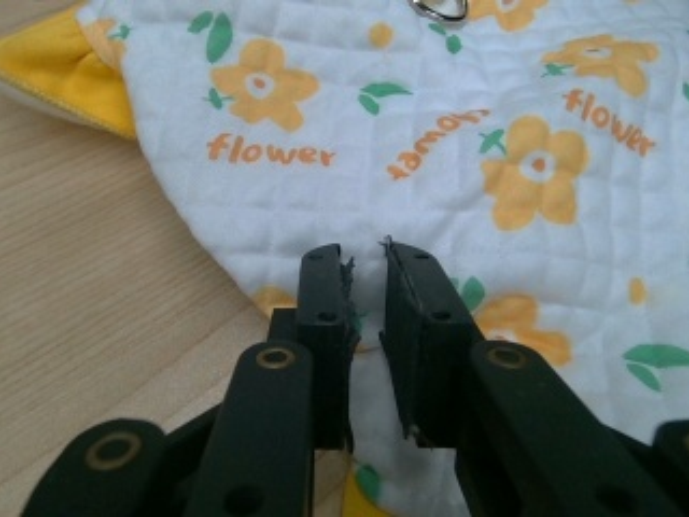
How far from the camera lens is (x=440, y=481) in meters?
0.082

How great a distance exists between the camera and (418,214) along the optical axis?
9.5 cm

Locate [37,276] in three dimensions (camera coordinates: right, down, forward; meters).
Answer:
(-0.084, 0.005, 0.122)

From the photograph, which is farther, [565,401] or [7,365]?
[7,365]

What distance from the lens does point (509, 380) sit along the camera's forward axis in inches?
2.57

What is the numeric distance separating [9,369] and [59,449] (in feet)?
0.083

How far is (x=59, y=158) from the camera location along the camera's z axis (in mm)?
138

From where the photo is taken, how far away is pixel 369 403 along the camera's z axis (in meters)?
0.086

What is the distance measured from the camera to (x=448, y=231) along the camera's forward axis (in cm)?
9.6

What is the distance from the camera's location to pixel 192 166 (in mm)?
99

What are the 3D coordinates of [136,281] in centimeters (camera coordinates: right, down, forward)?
(-5.6, 0.6, 12.2)

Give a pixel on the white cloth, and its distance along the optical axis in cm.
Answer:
(507, 138), 11.5 cm

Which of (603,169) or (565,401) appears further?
(603,169)

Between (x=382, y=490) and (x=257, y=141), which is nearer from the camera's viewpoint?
(x=382, y=490)

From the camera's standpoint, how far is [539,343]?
9.8cm

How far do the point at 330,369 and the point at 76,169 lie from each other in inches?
4.34

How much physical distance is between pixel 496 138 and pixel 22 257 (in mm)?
130

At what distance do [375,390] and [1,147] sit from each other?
0.454ft
